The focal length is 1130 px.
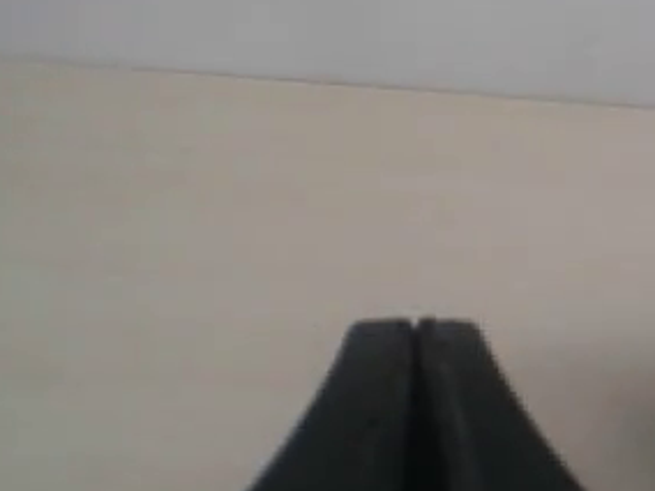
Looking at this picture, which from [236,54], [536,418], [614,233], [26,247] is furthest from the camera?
[236,54]

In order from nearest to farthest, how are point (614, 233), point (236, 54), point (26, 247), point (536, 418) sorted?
point (536, 418), point (26, 247), point (614, 233), point (236, 54)

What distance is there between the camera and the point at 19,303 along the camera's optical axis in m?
0.487

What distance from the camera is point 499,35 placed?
68.7cm

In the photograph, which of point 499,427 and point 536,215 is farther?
point 536,215

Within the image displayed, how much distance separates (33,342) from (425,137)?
273 mm

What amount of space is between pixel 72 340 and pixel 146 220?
0.309 feet

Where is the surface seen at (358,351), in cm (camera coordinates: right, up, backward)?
(0.3, -1.0, -10.9)

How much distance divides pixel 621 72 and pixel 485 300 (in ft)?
0.846

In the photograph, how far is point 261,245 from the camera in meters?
0.539

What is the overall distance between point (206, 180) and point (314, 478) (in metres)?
0.505

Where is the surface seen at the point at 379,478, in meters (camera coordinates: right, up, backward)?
(0.004, -0.017, -0.088)

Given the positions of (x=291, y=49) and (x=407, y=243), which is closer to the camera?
(x=407, y=243)

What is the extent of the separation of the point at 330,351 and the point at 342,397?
38.0cm

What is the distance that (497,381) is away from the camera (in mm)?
102

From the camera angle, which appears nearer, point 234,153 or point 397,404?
point 397,404

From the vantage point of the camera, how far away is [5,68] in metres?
0.676

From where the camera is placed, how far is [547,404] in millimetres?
463

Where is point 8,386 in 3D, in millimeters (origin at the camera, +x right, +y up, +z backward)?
(-117, -51, -443)

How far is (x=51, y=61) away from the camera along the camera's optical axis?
0.681 meters

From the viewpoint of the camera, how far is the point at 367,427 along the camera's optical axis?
9.4 cm

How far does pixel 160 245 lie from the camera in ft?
1.742

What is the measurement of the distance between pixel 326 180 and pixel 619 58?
228mm
